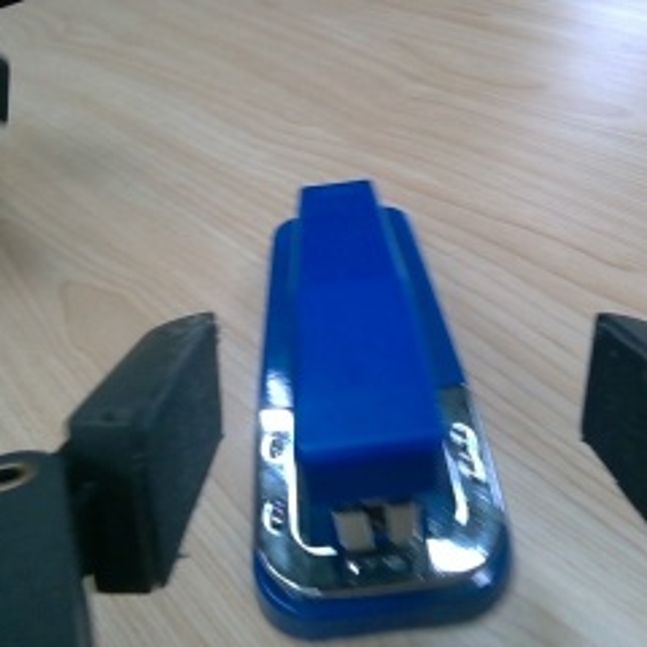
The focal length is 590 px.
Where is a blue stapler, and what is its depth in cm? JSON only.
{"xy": [367, 324], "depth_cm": 10.6}
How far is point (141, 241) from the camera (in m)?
0.224
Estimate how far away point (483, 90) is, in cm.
28.4
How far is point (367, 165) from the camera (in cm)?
24.6
